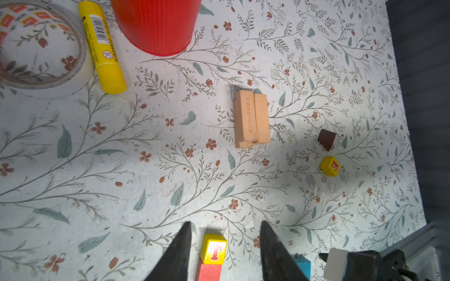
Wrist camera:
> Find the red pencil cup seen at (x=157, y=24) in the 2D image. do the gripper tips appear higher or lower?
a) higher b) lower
b
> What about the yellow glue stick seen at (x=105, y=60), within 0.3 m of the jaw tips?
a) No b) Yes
b
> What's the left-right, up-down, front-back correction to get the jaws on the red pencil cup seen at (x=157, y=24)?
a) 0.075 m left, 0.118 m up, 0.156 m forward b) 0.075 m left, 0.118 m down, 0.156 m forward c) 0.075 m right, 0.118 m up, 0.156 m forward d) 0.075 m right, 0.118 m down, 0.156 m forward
a
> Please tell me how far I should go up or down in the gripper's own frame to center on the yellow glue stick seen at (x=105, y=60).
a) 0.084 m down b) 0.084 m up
b
